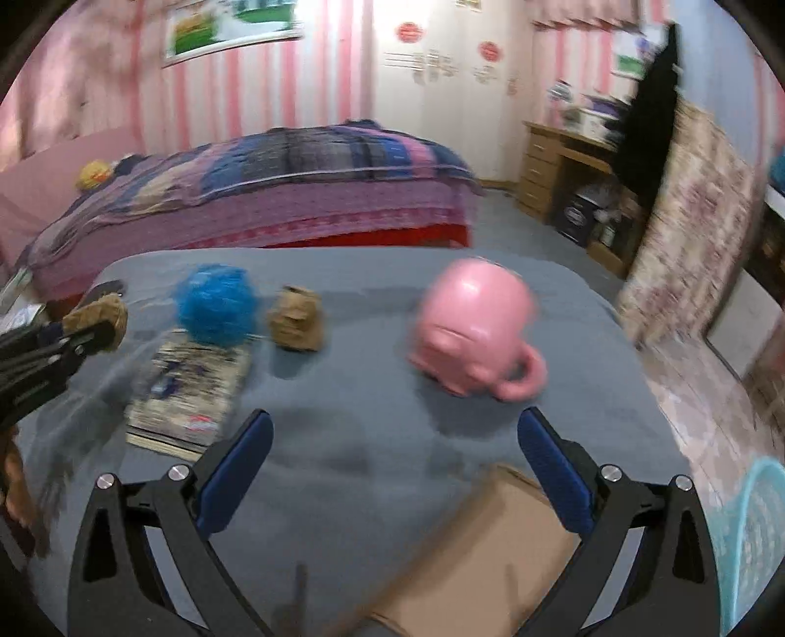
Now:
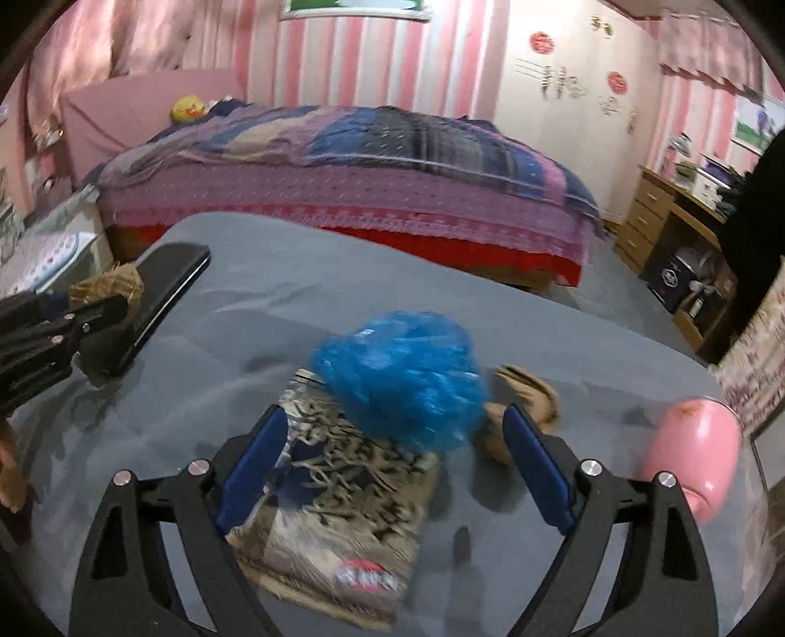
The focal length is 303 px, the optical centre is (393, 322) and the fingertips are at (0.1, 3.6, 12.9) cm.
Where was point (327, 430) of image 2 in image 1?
[187, 352]
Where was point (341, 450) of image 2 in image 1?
[192, 358]
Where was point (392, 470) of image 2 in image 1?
[217, 361]
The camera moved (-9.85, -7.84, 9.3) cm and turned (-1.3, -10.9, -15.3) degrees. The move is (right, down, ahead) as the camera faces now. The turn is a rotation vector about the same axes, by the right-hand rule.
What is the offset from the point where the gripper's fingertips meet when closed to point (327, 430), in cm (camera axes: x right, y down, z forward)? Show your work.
Match in image 1: (187, 352)
Lens distortion: too large to triangulate
Depth ≈ 14.7 cm
Right of the camera ≈ -3.4 cm
Down from the camera ≈ 5.6 cm
Offset = (right, down, depth) − fingertips = (-3.4, 5.6, 14.7) − (0.1, 3.6, 12.9) = (-3.5, 2.0, 1.8) cm
If I closed now, would that point be between the fingertips? no
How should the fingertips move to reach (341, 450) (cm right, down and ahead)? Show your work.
Match in image 1: (192, 358)
Lens distortion: too large to triangulate
Depth ≈ 14.0 cm
Right of the camera ≈ -2.6 cm
Down from the camera ≈ 6.4 cm
Offset = (right, down, depth) − fingertips = (-2.6, 6.4, 14.0) − (0.1, 3.6, 12.9) = (-2.7, 2.8, 1.1) cm
If I closed now, would that point be between the fingertips? no
